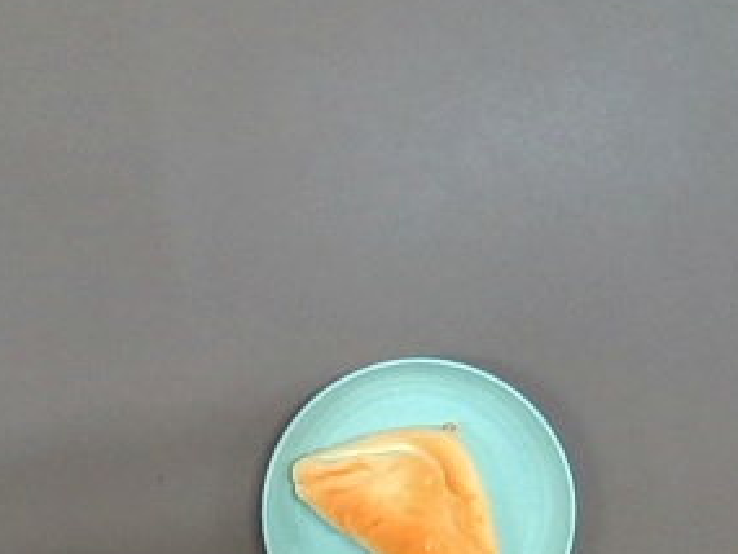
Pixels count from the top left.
- The pastry plate @ <418, 513> — depth?
- 60.7 centimetres
- From the camera, how far is the point at <265, 125>?
- 64.2 centimetres
- Tell me if the point at <537, 304> is nearer to the camera than 100 centimetres. Return a boolean.
- true
- Estimate depth: the point at <128, 37>.
- 64.1 centimetres
- I'd like the distance from the camera to the point at <97, 330>.
- 64.4 centimetres
- how far away is the point at <472, 495> from the camera in this shot
- 62.2 centimetres
- Report the depth value at the point at <612, 384>.
- 64.5 centimetres
